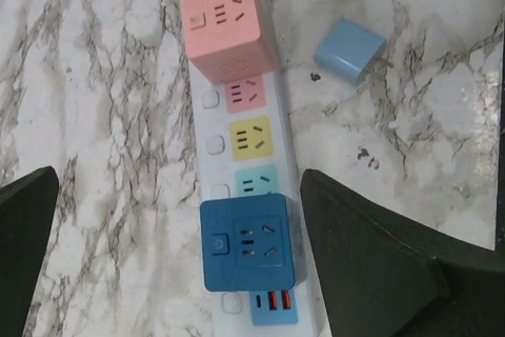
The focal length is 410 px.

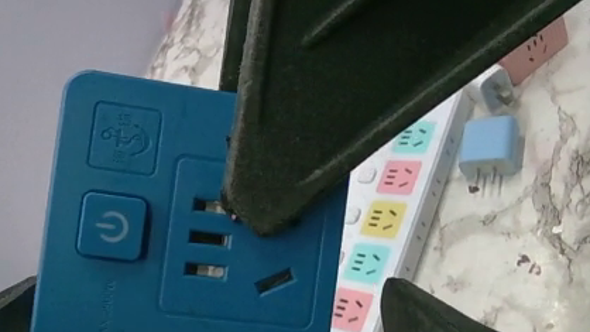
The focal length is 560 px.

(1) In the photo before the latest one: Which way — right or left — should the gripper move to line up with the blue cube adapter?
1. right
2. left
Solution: 1.
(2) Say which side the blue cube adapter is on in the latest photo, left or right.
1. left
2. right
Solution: 1.
